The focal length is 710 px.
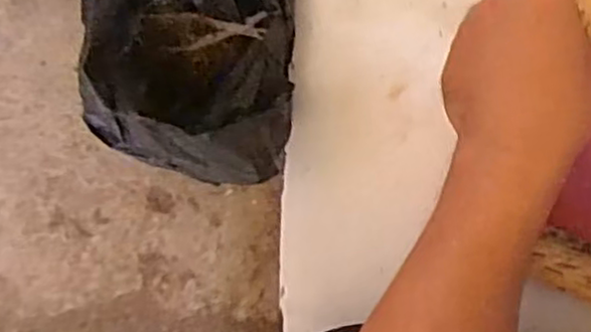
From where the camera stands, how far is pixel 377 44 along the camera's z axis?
0.479 meters

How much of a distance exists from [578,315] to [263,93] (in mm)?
262

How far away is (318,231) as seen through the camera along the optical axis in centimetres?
50.2

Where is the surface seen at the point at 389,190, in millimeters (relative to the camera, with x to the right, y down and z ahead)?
(65, 17, 490)

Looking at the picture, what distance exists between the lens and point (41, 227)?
1.878 feet

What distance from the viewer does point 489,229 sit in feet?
1.087

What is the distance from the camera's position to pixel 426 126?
0.481 metres

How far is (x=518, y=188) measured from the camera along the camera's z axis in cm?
33.2

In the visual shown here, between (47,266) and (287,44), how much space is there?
0.823ft

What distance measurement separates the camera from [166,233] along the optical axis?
55.5 cm

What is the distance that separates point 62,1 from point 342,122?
231mm

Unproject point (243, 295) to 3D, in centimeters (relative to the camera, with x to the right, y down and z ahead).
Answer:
(-3.6, 9.4, 54.5)

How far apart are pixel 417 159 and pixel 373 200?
4.2 cm

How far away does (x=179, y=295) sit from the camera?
55.5cm

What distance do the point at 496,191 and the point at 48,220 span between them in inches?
14.33

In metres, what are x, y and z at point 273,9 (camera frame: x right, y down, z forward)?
(-0.014, -0.106, 0.481)

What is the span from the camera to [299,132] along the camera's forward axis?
492 mm
